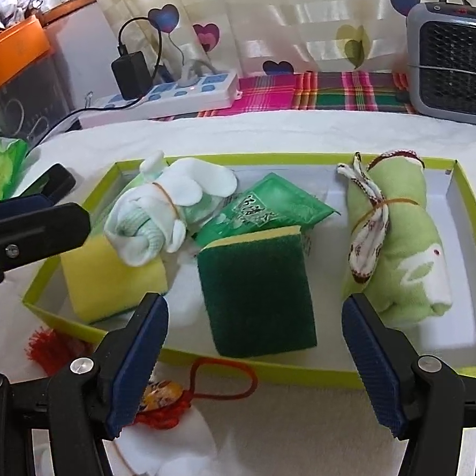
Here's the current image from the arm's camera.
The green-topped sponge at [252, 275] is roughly 46 mm across.
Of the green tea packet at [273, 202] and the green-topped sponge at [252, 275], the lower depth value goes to the green-topped sponge.
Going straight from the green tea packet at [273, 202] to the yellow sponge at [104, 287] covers 115 mm.
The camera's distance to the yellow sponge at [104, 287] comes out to 172 mm.
